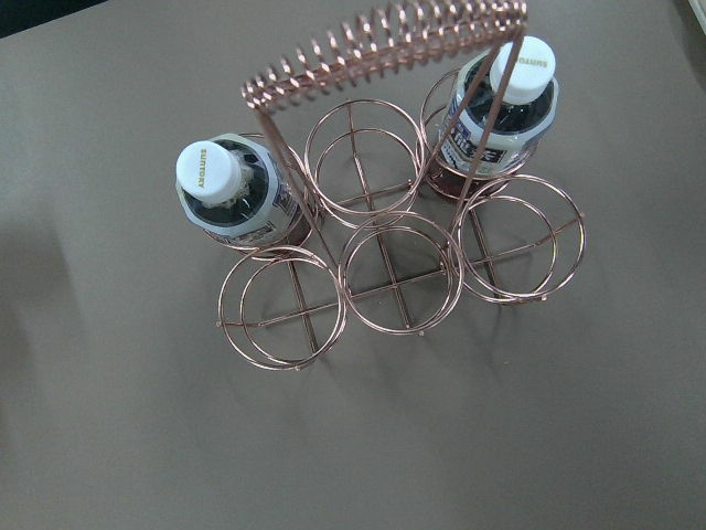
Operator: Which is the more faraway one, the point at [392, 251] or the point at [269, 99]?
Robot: point at [392, 251]
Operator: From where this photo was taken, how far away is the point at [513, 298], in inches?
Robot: 17.6
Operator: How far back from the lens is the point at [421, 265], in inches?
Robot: 18.5
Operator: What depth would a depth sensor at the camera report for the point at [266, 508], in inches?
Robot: 17.7
